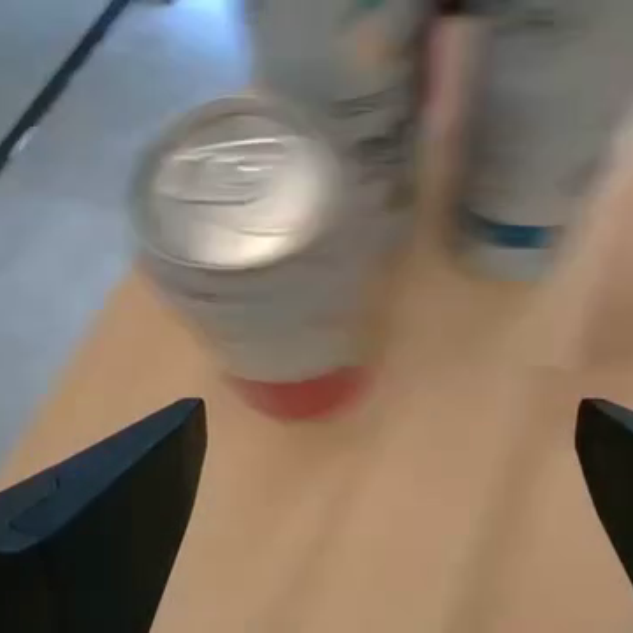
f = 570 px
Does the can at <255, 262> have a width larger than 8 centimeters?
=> no
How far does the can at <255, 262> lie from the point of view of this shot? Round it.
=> about 14 centimeters
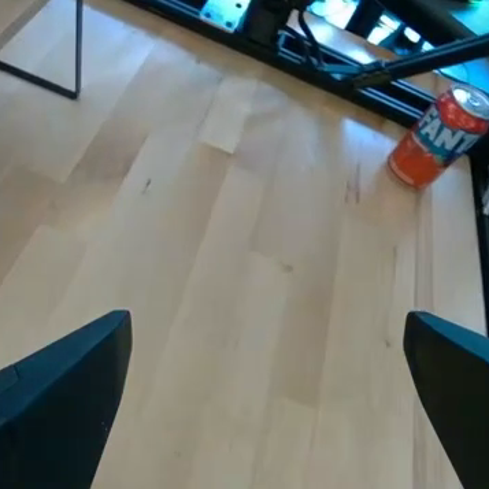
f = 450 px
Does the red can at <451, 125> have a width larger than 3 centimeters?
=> yes
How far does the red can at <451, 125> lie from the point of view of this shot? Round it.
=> about 48 centimeters
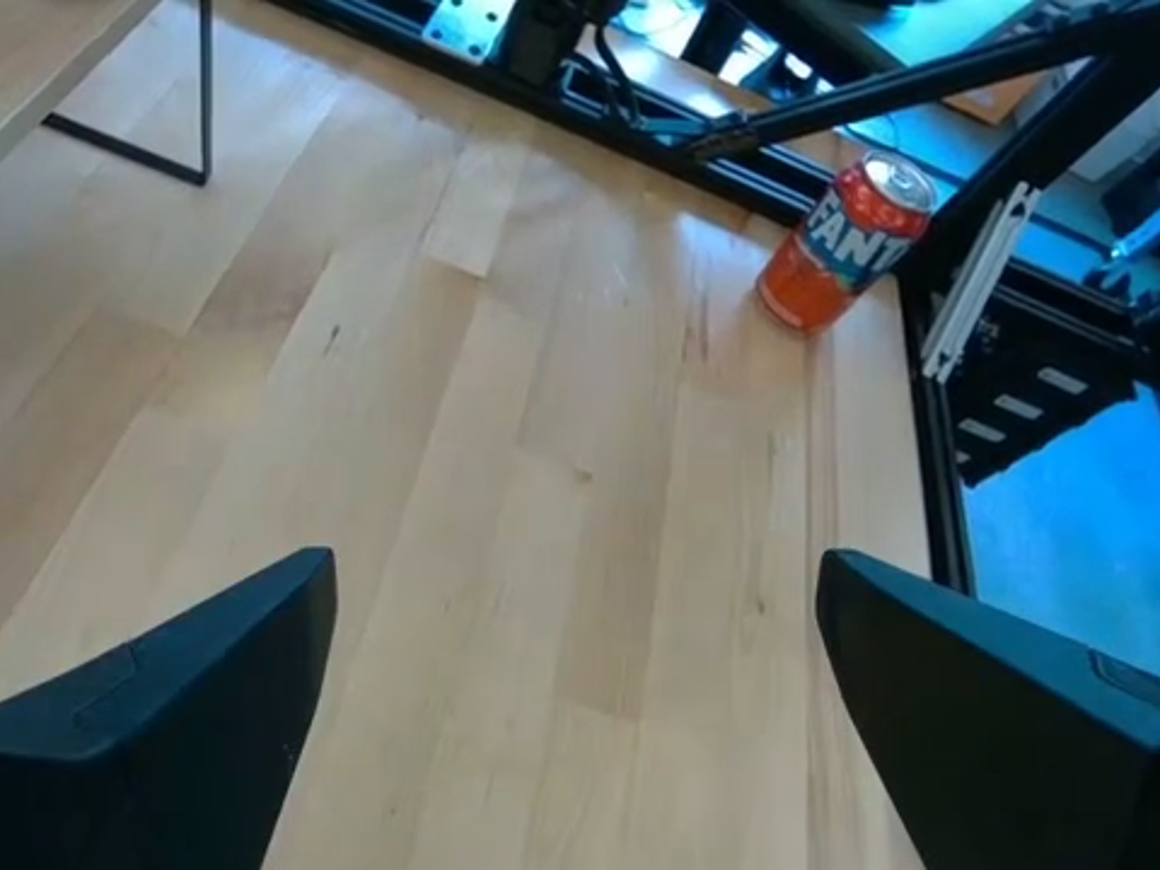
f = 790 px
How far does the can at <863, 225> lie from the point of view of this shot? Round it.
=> about 49 centimeters
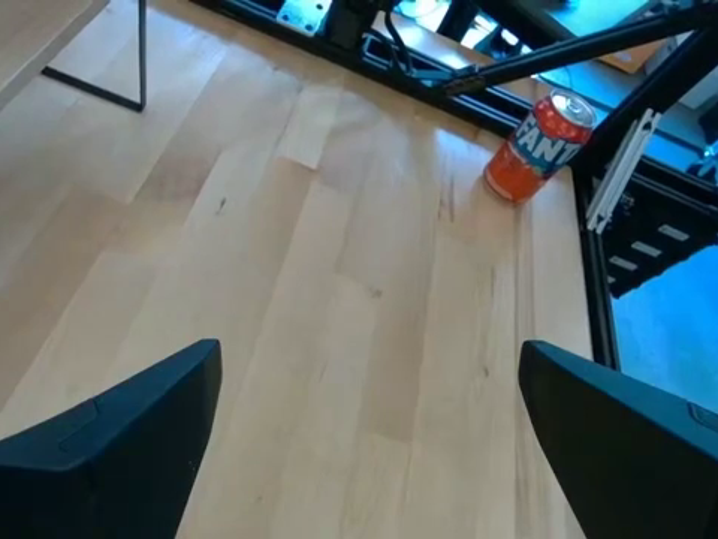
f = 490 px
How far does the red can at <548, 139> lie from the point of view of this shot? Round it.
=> about 49 centimeters
